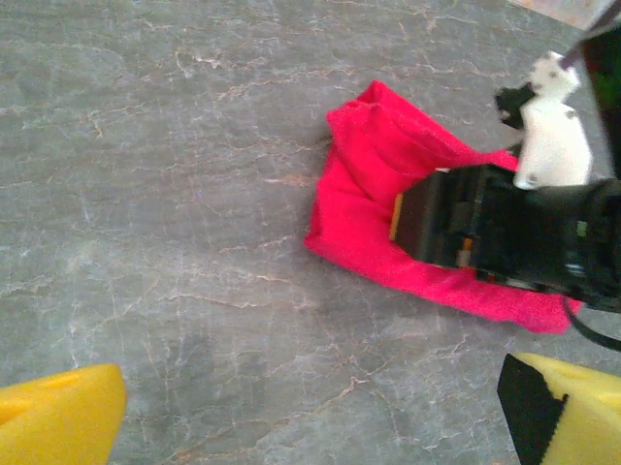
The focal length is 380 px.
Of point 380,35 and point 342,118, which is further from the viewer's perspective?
point 380,35

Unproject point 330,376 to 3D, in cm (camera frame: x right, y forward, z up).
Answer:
(1.8, 27.5, -10.3)

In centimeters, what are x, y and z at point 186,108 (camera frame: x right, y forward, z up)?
(-9.6, 30.6, 10.0)

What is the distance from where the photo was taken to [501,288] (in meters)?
0.293

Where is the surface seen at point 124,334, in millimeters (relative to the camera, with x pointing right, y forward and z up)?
(-118, 247, -66)

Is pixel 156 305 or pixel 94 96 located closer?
pixel 156 305

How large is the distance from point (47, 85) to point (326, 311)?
0.877ft

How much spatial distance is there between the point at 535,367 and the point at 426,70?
0.377 m

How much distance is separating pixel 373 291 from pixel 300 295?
60 millimetres

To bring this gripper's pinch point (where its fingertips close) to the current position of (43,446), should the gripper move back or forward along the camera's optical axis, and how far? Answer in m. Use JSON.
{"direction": "back", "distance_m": 0.027}

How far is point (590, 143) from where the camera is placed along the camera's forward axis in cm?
43.2

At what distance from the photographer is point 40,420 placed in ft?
0.218

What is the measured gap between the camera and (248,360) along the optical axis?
0.263 m

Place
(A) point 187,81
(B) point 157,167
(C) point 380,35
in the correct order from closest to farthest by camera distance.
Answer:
(B) point 157,167, (A) point 187,81, (C) point 380,35

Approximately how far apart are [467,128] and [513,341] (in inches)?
8.22

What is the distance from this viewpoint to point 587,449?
0.217 ft

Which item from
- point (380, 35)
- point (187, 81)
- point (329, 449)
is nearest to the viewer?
point (329, 449)

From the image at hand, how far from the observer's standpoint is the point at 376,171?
28.2 cm

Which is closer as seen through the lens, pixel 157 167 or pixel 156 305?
pixel 156 305

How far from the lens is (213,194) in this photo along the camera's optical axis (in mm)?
291

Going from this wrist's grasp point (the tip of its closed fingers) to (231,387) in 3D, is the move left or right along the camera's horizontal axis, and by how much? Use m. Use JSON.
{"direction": "left", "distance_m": 0.051}

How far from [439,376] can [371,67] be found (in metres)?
0.289

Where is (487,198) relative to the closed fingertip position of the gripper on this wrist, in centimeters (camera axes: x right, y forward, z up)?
(9.9, 11.6, 5.4)

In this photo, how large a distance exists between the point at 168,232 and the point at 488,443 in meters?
0.292

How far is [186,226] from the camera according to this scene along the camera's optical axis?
279mm

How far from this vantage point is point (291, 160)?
318 mm

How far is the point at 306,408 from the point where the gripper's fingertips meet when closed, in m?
0.192
